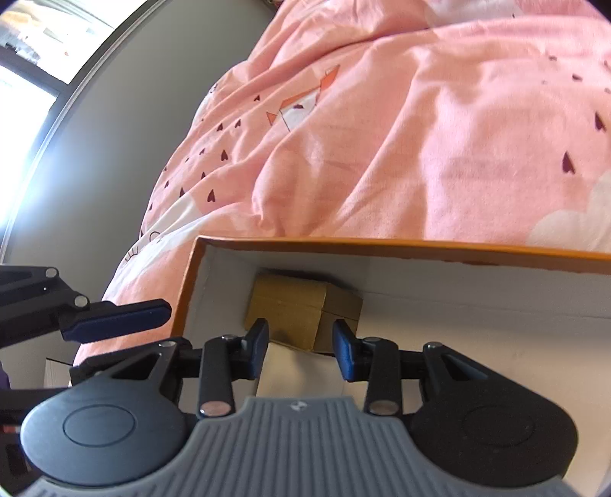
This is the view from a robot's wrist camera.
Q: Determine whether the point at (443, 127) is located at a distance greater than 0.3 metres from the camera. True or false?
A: False
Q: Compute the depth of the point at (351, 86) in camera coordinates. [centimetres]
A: It's 23.2 centimetres away.
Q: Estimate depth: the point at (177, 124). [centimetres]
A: It's 115.0 centimetres away.
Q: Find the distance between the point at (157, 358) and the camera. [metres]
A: Its depth is about 0.082 metres.
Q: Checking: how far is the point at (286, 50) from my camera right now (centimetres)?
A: Close to 34.7 centimetres.
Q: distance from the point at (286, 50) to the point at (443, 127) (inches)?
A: The distance is about 12.0 inches.
